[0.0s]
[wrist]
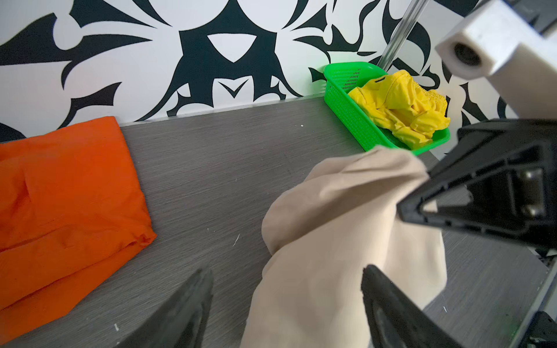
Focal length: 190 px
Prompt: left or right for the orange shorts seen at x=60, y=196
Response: left

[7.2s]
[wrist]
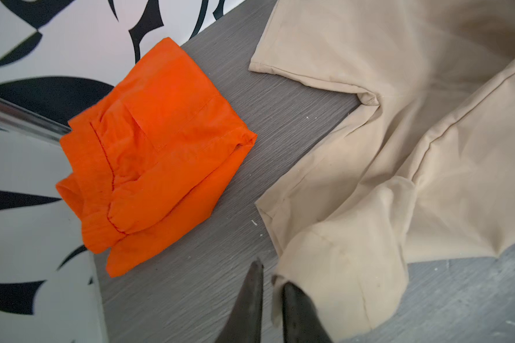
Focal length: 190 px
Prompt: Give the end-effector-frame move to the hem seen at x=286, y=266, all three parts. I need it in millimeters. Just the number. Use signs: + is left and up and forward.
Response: -7, +13, -6

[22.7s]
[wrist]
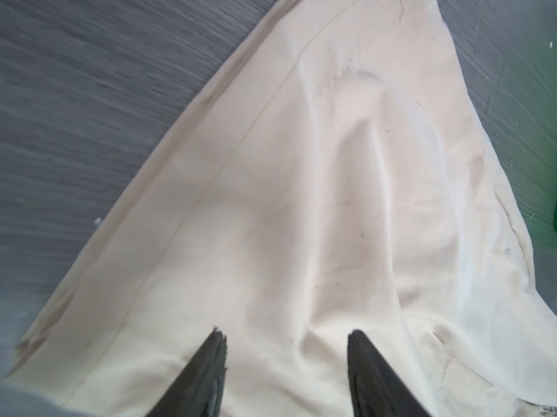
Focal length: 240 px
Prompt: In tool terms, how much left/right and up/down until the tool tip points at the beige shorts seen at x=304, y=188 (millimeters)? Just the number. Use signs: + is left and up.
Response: -14, +31

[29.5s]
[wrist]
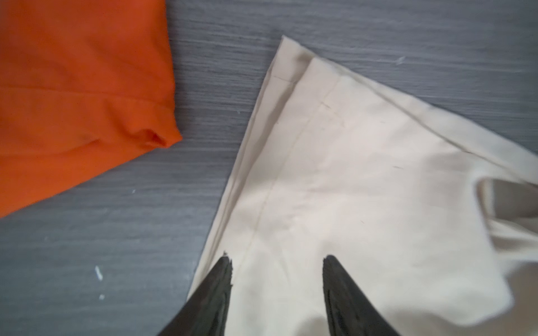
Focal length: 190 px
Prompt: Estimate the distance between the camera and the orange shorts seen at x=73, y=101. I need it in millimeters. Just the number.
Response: 95

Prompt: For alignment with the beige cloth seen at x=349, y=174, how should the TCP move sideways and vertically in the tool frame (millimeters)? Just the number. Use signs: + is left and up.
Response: -60, +13

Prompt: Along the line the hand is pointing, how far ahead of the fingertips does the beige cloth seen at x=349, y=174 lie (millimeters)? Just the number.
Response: 66

